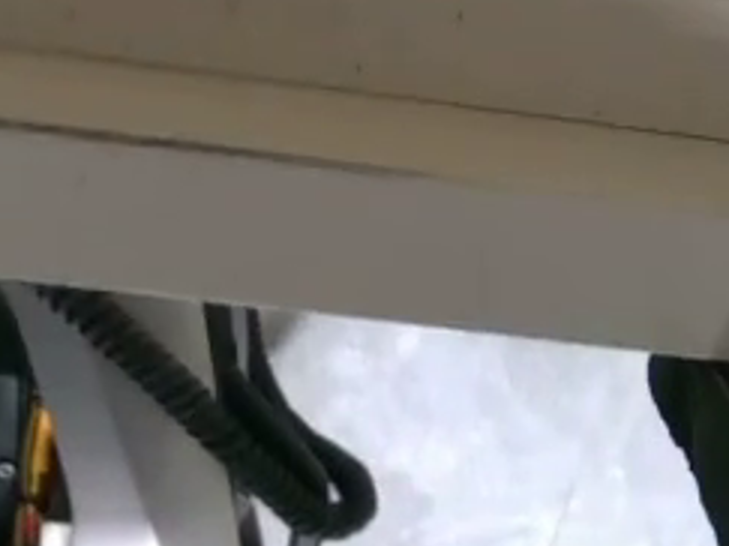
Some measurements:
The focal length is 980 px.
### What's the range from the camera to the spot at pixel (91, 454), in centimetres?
46.0 centimetres

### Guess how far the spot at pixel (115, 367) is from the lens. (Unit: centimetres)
45.0 centimetres

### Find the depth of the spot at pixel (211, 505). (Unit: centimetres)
49.9 centimetres

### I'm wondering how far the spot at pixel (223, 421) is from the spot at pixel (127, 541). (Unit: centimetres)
8.0 centimetres

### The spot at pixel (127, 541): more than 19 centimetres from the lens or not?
yes

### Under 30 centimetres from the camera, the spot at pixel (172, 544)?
no

